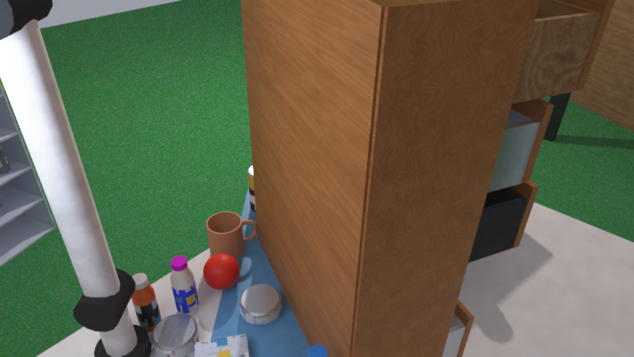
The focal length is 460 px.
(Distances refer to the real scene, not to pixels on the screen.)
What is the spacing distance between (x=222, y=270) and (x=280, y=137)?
1.154 ft

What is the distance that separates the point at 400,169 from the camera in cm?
51.4

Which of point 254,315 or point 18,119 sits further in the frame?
point 254,315

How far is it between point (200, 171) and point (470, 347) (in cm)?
188.2

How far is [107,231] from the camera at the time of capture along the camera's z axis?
208.4 centimetres

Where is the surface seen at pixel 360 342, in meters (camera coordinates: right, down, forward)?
(0.063, 0.237, 0.668)

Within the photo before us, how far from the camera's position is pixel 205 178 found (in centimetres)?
244.3

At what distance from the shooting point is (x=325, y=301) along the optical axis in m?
0.737

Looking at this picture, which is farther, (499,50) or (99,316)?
(99,316)

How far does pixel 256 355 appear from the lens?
877mm

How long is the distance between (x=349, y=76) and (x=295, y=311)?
59.3 centimetres

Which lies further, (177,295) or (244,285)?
(244,285)

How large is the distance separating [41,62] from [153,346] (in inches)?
21.90

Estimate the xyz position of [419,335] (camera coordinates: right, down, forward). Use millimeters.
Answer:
(162, 246, 726)

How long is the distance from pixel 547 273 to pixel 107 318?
3.059ft

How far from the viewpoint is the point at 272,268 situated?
106.5 centimetres

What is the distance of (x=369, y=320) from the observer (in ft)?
2.126

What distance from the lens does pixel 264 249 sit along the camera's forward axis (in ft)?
3.597

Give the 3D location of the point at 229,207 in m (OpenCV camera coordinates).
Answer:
(-0.424, 0.139, 2.246)

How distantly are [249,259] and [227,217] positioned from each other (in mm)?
112

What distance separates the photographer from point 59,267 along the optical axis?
1.894 m

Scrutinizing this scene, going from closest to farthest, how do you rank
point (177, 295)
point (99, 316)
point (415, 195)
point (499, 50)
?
1. point (499, 50)
2. point (415, 195)
3. point (99, 316)
4. point (177, 295)

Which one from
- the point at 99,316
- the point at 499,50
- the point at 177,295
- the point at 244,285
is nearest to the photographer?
the point at 499,50
